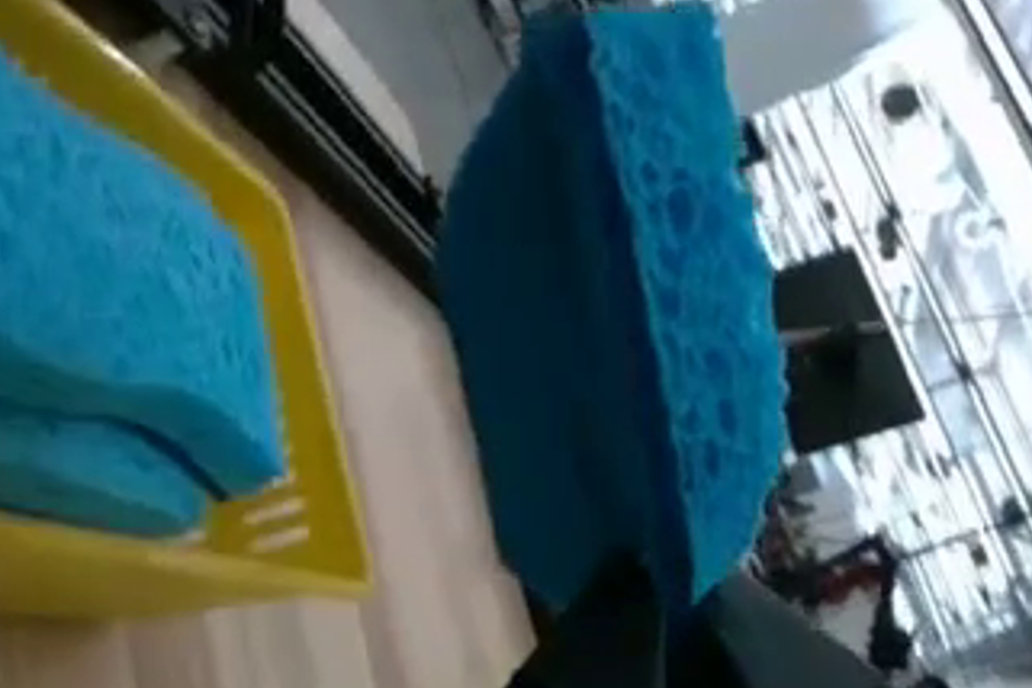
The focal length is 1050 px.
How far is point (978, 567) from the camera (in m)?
4.080
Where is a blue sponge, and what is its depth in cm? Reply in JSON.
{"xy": [622, 287], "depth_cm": 9.5}
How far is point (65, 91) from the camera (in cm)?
20.4
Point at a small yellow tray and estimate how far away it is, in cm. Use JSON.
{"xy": [30, 557], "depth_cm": 14.5}
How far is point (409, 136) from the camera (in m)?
0.669
